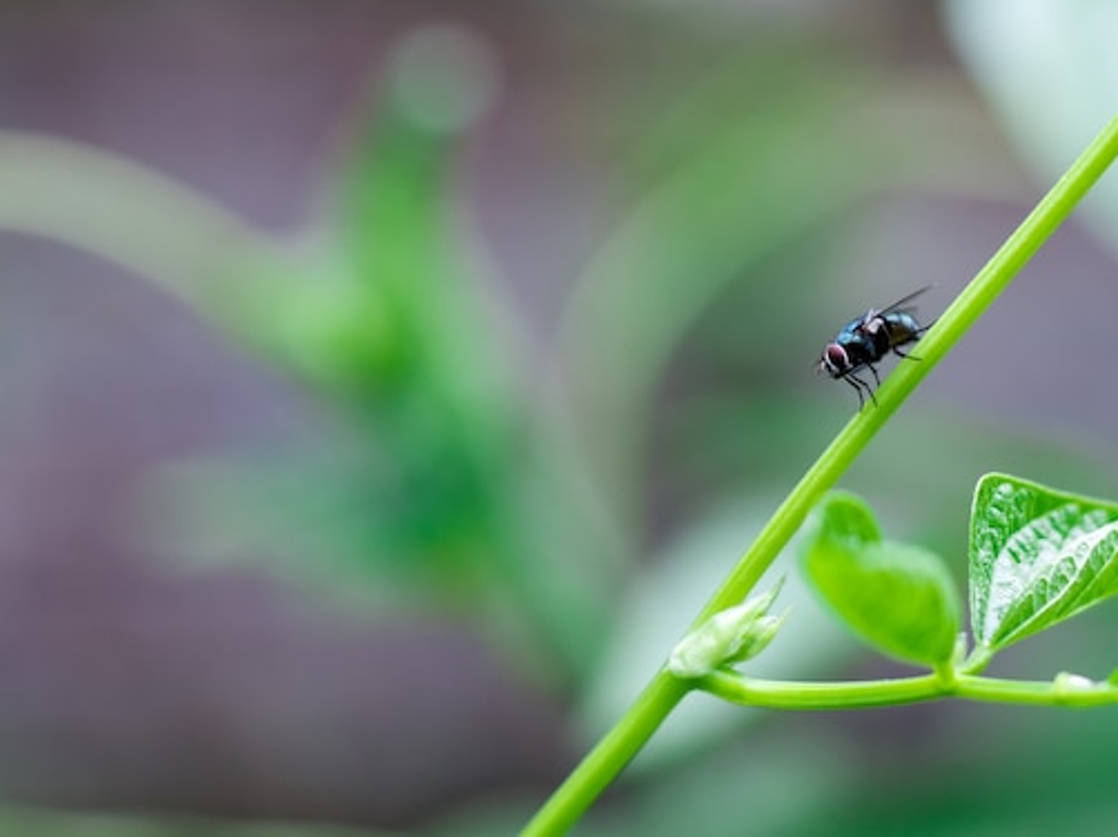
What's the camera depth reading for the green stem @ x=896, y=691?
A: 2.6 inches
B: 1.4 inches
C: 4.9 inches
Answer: C
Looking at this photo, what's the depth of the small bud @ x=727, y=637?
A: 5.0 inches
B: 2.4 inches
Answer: A
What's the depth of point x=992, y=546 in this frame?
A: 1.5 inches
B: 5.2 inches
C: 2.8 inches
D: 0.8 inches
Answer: B
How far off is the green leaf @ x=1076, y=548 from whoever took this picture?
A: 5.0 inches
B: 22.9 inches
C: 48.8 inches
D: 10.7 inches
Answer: A
